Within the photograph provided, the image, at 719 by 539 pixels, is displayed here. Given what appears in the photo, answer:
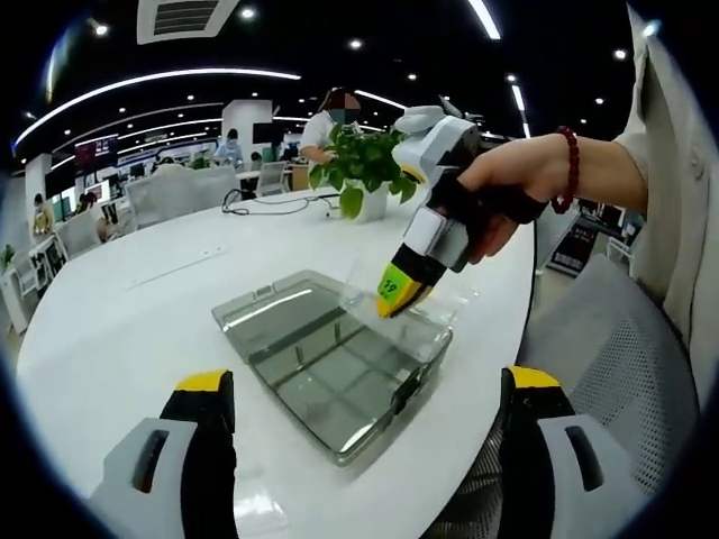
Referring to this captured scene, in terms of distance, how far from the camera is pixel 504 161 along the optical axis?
0.465 feet

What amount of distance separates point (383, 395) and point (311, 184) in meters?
0.61

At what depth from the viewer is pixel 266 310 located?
268mm

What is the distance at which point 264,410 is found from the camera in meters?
0.17

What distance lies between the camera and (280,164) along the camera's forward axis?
2.80 m

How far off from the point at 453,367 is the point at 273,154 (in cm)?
406.9

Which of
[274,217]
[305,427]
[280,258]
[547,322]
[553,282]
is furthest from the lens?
[553,282]

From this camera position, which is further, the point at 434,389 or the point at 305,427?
the point at 434,389

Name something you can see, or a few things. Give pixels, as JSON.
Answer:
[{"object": "red bead bracelet", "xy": [572, 170]}]

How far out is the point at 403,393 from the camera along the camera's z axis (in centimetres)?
16.2

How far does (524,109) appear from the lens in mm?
3006

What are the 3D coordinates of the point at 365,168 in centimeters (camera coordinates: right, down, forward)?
(0.2, -28.6, 63.7)

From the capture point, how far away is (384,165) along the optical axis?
0.63m

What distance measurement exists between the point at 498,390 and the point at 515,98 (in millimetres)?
5122

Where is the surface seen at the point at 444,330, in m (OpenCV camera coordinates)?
(0.079, 0.062, 0.223)

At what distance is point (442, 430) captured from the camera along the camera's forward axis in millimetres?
166

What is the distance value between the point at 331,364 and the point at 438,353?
0.11 metres

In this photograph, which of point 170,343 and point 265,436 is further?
point 170,343
